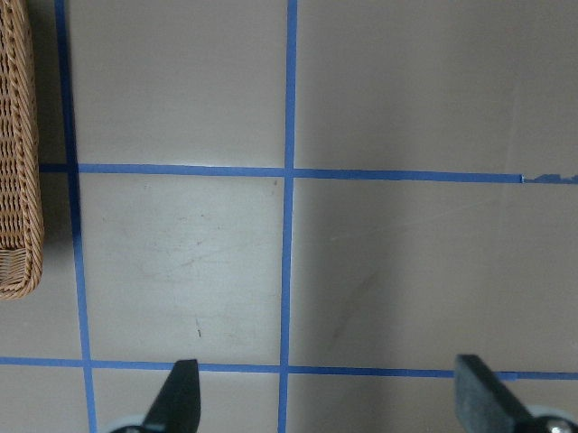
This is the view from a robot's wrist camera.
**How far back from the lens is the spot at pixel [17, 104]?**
39.5 centimetres

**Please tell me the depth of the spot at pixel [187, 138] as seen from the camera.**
45.1 centimetres

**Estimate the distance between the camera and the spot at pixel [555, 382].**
50.5 centimetres

